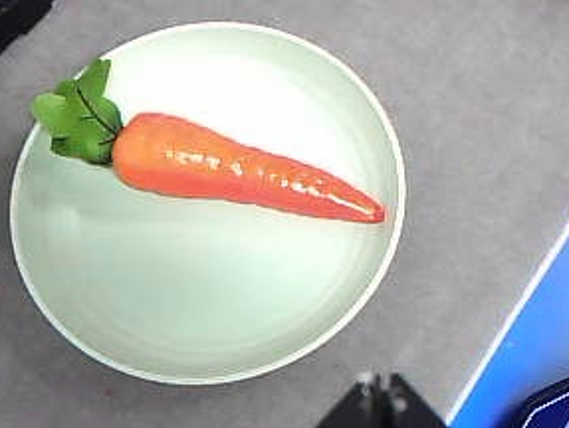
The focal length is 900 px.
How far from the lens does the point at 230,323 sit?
18.26 inches

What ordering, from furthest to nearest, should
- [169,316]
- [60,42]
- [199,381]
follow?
[60,42] → [169,316] → [199,381]

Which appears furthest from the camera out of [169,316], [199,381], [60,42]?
[60,42]

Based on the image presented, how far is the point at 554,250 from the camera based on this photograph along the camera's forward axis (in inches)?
18.17

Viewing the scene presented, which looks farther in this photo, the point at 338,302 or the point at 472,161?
the point at 472,161

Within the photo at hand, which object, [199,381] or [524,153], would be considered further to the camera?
[524,153]

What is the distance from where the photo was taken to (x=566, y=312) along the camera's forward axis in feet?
4.00

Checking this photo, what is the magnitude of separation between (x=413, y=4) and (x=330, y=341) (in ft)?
0.68

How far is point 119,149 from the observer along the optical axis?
470 millimetres

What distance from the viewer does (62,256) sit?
480mm

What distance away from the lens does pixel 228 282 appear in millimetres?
472

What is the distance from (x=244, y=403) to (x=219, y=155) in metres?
0.13

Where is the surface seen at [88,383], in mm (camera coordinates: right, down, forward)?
(-97, 85, 463)

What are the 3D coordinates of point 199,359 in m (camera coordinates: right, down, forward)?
(-0.042, 0.072, 0.452)

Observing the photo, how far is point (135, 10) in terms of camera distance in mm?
541

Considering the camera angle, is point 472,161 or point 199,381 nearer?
point 199,381

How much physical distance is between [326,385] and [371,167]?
11.6 centimetres

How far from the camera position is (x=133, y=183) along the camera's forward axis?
1.574 ft

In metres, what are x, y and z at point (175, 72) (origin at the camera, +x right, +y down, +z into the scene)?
(-0.060, -0.079, 0.512)

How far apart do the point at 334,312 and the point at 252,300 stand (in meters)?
0.04

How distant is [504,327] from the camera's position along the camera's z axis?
448 millimetres

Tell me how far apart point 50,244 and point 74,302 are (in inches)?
1.38

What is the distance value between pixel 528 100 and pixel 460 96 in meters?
0.04
